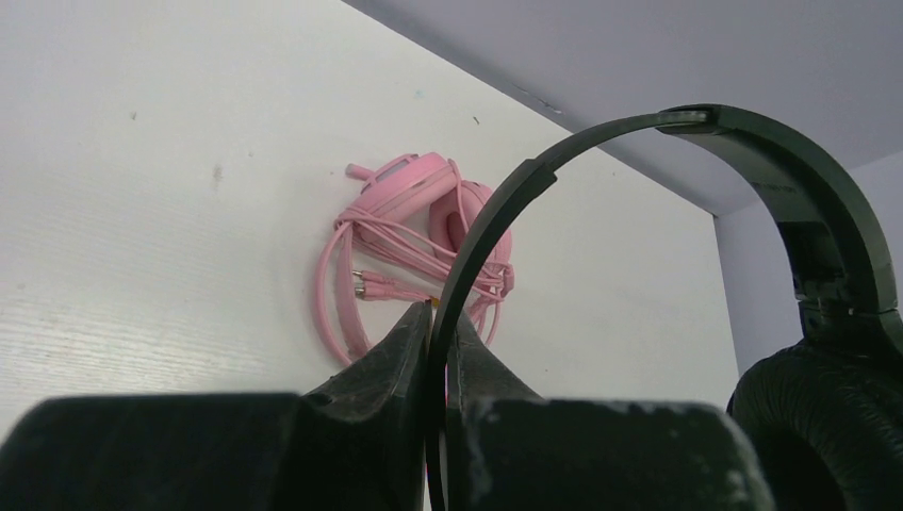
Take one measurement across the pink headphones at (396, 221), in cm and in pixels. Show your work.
Physical span: about 19.2 cm
Edge pixels: (329, 349), (433, 153)
Span in pixels = sqrt((433 - 329)^2 + (349 - 153)^2) = 222 px
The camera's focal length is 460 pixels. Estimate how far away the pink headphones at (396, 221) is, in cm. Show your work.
Depth = focal length * physical span / span in pixels = 460 * 19.2 / 222 = 39.8 cm
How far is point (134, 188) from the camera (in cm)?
35.7
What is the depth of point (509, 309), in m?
0.536
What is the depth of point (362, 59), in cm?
52.4
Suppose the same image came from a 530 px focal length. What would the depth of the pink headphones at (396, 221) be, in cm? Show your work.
Depth = focal length * physical span / span in pixels = 530 * 19.2 / 222 = 45.8 cm
